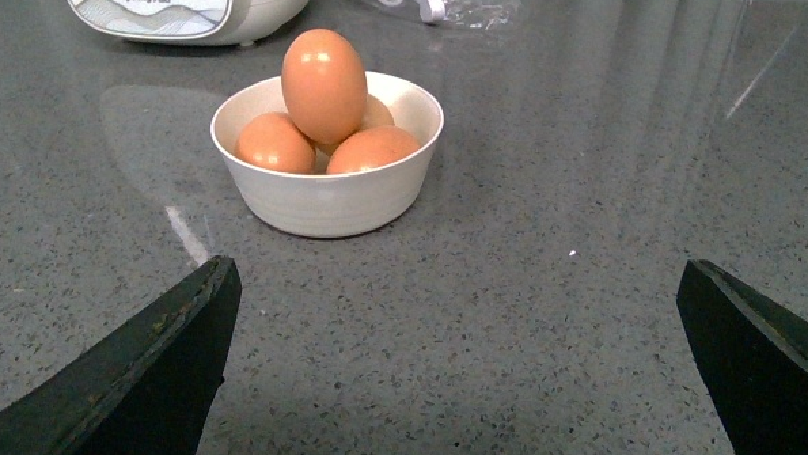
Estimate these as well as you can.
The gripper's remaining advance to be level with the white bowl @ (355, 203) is 12.8 centimeters.
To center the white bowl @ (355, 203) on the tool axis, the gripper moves 3.2 centimeters left and 7.5 centimeters down.
